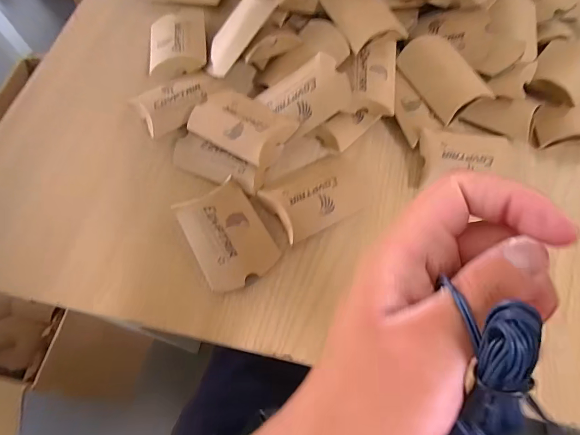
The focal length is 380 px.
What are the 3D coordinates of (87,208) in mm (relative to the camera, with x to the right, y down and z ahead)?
(-174, -7, 334)

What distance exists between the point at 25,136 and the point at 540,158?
476mm

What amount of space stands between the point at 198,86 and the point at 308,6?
0.130 m

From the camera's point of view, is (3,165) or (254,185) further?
(3,165)

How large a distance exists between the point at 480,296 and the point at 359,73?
0.274 meters

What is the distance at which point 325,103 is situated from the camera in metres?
0.327

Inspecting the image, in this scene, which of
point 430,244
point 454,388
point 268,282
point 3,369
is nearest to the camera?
point 454,388

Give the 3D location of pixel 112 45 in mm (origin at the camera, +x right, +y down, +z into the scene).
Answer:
(-182, -177, 402)

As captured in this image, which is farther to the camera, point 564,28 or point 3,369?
point 3,369

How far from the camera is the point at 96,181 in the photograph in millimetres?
344

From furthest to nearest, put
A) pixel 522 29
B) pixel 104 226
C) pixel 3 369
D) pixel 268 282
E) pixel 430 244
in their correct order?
pixel 3 369, pixel 522 29, pixel 104 226, pixel 268 282, pixel 430 244

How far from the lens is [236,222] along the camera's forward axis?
0.988ft

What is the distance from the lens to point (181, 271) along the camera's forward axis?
0.301 metres

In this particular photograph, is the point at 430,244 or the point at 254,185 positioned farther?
the point at 254,185

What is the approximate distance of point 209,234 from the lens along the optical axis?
0.978ft

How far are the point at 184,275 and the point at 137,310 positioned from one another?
43mm

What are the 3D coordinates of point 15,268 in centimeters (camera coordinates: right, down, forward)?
(-21.6, 4.1, 30.6)

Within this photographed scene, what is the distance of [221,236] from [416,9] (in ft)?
0.985

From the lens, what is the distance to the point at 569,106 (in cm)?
34.1

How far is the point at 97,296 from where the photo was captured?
0.296 meters

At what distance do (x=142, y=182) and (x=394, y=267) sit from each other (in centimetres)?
27.3

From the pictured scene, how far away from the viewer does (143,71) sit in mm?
381

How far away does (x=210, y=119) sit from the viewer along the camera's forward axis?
33.3cm
